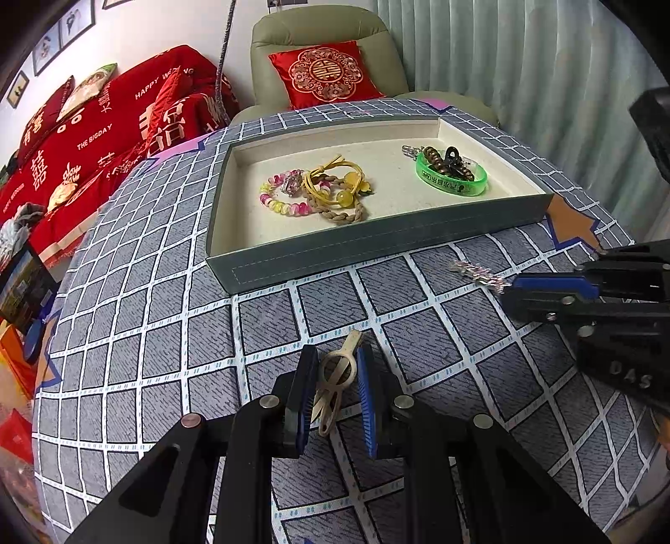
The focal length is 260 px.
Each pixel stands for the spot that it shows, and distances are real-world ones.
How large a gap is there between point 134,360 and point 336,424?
0.143m

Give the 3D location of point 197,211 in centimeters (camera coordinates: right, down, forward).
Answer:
(-14.5, -7.7, 23.1)

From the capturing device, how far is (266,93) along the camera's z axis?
91.7cm

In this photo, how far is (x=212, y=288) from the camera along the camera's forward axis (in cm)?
16.7

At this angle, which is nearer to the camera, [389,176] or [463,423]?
[463,423]

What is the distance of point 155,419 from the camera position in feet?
0.361

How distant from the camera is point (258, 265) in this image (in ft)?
0.484

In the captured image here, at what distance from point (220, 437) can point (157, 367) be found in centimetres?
10.3

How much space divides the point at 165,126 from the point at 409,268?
96.6 cm

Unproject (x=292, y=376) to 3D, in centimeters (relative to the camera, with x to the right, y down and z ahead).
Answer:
(-1.8, 3.5, 9.6)

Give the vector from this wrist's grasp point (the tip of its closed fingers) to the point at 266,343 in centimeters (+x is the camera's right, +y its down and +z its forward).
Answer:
(-4.1, -0.3, 1.0)

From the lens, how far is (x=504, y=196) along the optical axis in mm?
219

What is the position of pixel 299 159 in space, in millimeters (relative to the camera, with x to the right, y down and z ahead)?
(-46, -150, 278)

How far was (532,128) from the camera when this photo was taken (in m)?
0.582

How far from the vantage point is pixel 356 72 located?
833mm

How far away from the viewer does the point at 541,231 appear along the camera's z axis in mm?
186

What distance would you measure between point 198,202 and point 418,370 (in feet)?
0.878

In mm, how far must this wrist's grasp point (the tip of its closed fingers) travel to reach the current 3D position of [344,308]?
31

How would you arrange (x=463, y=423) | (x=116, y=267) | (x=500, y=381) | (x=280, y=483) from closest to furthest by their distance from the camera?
(x=463, y=423) → (x=280, y=483) → (x=500, y=381) → (x=116, y=267)

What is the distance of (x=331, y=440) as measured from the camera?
106mm

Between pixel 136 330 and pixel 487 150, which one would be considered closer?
pixel 136 330

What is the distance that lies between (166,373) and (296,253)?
0.367 ft

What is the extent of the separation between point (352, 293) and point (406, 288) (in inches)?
1.34

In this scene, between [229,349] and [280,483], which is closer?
[280,483]

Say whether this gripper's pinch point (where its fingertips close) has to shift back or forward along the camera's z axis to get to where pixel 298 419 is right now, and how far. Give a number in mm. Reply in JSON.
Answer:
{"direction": "back", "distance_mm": 57}

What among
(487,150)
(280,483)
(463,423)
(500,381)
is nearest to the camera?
(463,423)

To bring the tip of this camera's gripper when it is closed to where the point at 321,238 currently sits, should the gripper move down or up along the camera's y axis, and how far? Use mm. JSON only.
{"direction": "up", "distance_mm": 62}
